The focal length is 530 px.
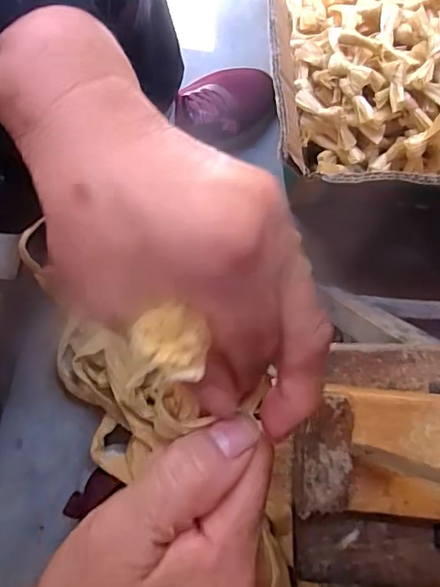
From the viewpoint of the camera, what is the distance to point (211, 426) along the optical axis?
201 mm

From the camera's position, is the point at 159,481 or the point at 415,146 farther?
the point at 415,146

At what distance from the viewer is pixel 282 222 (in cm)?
16.5

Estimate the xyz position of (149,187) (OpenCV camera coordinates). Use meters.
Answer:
(-0.021, -0.032, 0.156)

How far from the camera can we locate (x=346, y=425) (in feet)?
0.954

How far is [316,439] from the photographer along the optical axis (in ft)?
0.956

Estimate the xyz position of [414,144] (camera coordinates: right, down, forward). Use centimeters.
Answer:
(18.7, -14.3, 47.7)

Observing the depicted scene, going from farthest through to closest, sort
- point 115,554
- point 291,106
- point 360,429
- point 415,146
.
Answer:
point 415,146 → point 291,106 → point 360,429 → point 115,554

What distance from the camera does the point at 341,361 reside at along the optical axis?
12.67 inches

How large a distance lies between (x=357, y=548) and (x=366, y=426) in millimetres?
75

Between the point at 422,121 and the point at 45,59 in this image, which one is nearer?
the point at 45,59

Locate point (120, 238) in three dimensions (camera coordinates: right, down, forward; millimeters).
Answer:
(-29, -18, 159)

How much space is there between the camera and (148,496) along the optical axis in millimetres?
187

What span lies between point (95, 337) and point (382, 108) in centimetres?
41.3

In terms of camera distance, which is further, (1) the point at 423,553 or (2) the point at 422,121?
(2) the point at 422,121

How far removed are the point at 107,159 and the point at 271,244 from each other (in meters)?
0.057

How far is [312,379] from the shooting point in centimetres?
18.9

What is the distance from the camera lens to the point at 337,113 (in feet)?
1.600

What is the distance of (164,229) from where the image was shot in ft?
0.505

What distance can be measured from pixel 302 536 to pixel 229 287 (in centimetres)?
22.1

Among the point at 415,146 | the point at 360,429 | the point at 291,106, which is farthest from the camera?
the point at 415,146

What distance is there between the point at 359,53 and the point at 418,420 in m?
0.346
